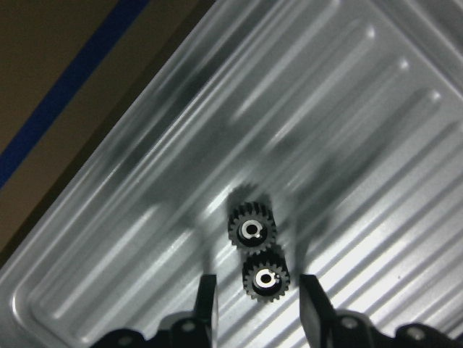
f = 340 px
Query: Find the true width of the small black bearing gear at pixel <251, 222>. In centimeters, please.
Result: 2.0
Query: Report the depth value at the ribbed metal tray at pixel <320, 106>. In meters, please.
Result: 0.144
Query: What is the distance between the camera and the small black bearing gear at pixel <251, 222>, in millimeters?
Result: 146
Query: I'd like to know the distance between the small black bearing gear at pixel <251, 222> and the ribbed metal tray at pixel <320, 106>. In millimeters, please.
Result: 58
